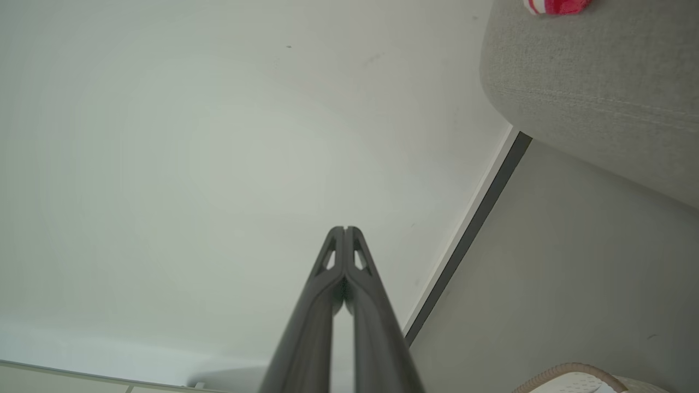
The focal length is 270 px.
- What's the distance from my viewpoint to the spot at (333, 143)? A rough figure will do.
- Around 62 cm.
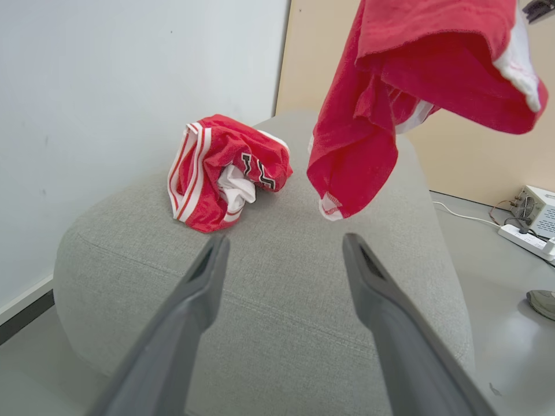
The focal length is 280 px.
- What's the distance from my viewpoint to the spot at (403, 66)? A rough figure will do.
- Around 16 cm.
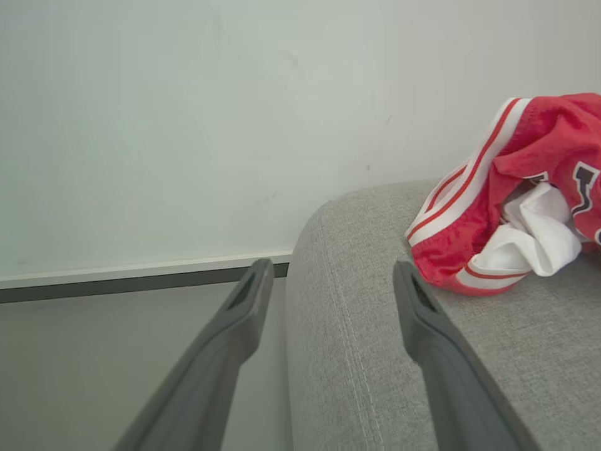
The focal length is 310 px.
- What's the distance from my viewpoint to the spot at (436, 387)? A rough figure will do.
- Around 7 cm.
